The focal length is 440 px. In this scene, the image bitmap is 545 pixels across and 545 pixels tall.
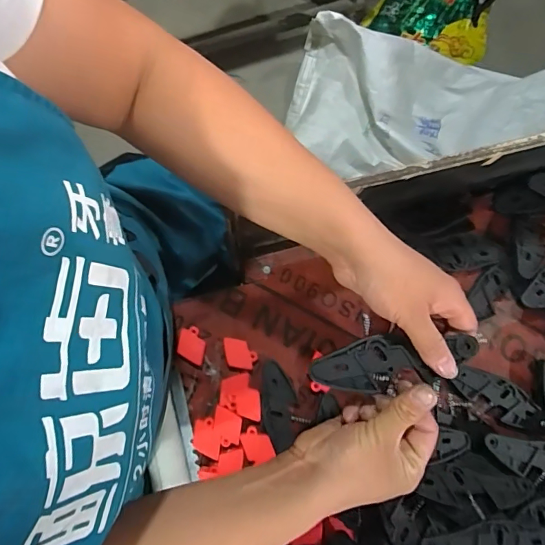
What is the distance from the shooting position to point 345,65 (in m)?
1.256

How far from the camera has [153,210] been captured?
1.642 ft

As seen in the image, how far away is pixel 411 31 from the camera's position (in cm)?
129.4

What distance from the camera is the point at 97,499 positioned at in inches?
9.18

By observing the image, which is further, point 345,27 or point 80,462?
point 345,27

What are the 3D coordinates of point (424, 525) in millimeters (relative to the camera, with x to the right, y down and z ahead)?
(149, 248, 453)

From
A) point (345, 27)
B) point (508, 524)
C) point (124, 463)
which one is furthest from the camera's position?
point (345, 27)

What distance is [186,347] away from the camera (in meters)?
0.488

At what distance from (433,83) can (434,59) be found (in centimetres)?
6.6

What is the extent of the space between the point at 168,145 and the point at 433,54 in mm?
1220

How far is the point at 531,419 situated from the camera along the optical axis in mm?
495

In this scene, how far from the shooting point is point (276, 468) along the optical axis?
0.340 metres

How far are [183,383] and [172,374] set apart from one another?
16mm

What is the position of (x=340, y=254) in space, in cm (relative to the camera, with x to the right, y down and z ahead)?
(5.0, -1.4, 32.7)

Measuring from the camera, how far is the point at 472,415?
1.611ft

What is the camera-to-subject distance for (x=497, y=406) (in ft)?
1.647

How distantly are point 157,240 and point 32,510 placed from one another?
1.143 feet

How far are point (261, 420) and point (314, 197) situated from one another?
277mm

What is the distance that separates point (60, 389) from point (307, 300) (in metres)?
0.331

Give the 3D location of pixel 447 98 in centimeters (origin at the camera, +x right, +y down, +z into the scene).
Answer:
(52.2, -52.2, 131.7)

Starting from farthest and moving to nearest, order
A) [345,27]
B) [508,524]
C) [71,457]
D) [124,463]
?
[345,27] > [508,524] > [124,463] > [71,457]

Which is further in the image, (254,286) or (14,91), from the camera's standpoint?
(254,286)
